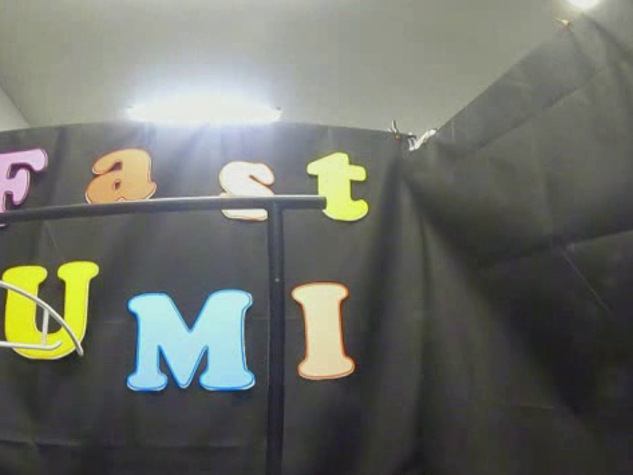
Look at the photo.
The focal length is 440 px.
> How far does the spot at (x=277, y=391) lie from the point of view of this shot? Roughly is fine. Don't use digits.
four hundred ten millimetres
> How far does the spot at (x=212, y=157) lie from the point of view of this shot? Roughly is fine. Don't use digits.
one thousand two hundred fifty-two millimetres
> How far does the rail near (x=103, y=209) lie from the point of view of this shot? Roughly is fine. Don't use digits.
four hundred forty-nine millimetres
> How far does the spot at (x=229, y=324) lie from the point of view of this shot? Roughly is fine. Don't use digits.
one thousand eight millimetres
